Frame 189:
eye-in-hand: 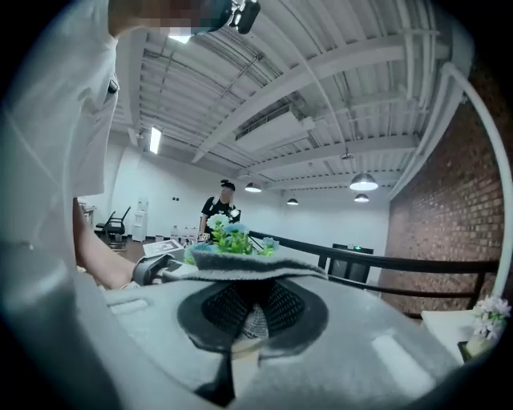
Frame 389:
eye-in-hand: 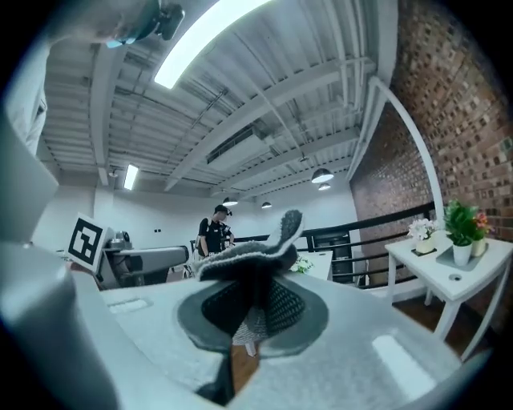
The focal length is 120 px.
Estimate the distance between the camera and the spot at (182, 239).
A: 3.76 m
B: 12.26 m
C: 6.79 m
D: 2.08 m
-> A
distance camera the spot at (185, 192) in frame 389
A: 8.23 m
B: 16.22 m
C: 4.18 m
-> C
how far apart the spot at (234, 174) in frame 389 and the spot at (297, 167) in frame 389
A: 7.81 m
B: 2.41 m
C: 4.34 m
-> B
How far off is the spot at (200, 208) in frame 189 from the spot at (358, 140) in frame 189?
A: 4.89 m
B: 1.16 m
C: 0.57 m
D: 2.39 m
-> A
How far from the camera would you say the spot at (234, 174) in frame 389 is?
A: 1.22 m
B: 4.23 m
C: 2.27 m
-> B
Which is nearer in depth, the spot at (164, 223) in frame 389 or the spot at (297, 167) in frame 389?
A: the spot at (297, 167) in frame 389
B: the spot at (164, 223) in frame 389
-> B
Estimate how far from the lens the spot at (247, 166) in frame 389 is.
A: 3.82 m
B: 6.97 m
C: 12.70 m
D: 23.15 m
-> A
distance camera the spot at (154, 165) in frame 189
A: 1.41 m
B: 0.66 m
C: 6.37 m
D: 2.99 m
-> D
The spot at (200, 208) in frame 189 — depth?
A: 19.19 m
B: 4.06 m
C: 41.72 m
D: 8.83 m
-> B
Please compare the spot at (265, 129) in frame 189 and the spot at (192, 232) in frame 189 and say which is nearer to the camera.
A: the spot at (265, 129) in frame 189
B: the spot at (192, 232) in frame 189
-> A
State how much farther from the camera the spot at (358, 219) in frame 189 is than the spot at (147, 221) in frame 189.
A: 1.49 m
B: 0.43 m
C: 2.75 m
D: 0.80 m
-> A
